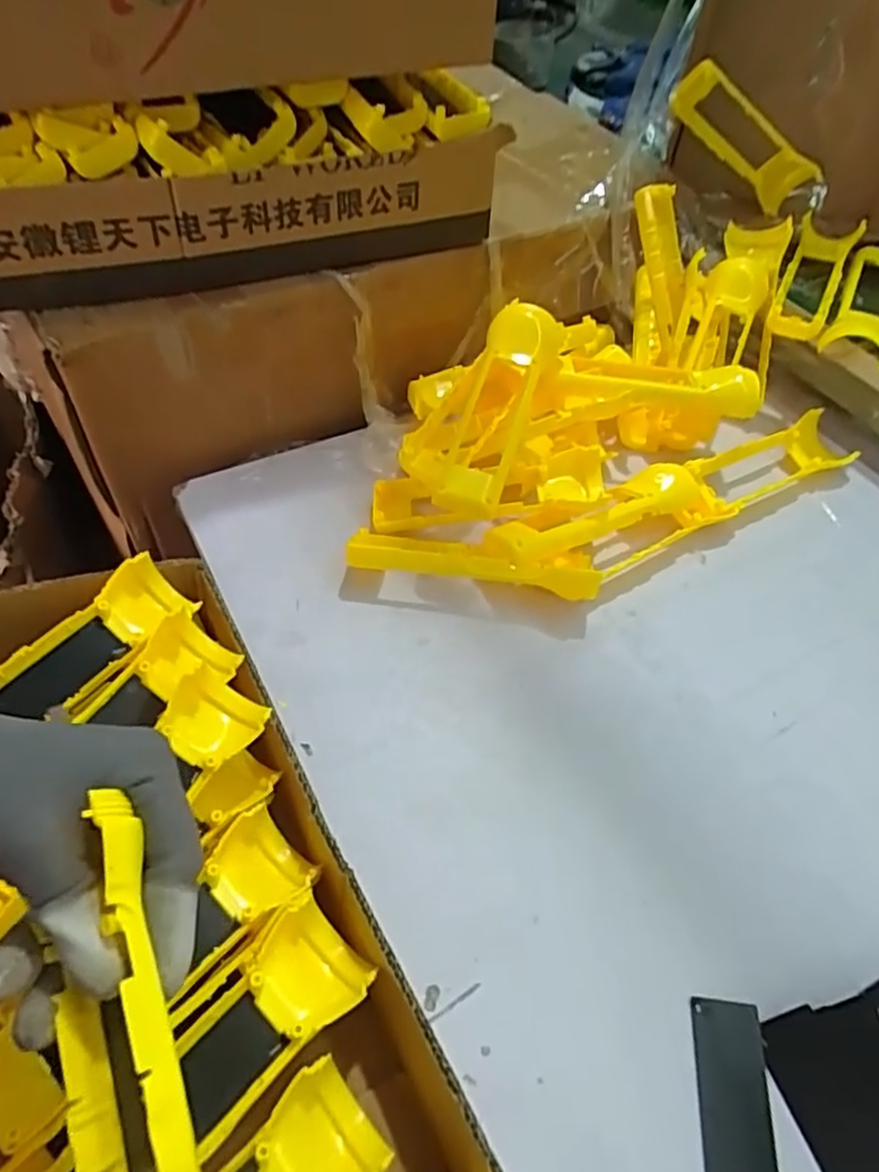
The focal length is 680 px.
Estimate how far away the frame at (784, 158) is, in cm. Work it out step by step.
Edge pixels: (685, 76), (794, 193)
True size ≈ 14.5 cm
Size in the image = sqrt((794 - 685)^2 + (193 - 76)^2) = 160 px
Depth = focal length * true size / size in the image = 680 * 14.5 / 160 = 61.6 cm
